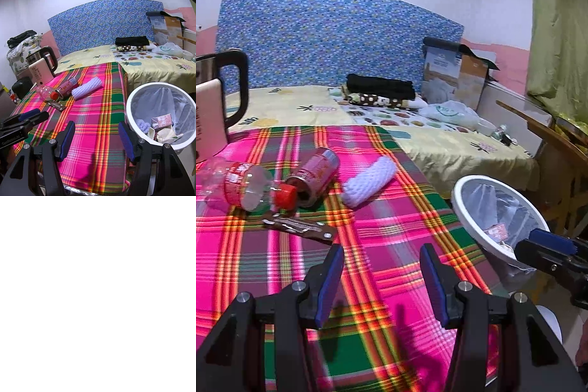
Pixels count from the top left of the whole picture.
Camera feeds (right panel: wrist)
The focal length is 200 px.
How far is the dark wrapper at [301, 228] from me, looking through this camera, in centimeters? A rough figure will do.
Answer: 21
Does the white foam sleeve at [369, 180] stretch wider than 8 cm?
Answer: no
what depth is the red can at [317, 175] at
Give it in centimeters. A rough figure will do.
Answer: 24
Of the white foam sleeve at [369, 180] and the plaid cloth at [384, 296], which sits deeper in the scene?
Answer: white foam sleeve
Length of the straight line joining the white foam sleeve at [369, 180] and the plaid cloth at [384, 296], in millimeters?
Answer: 154
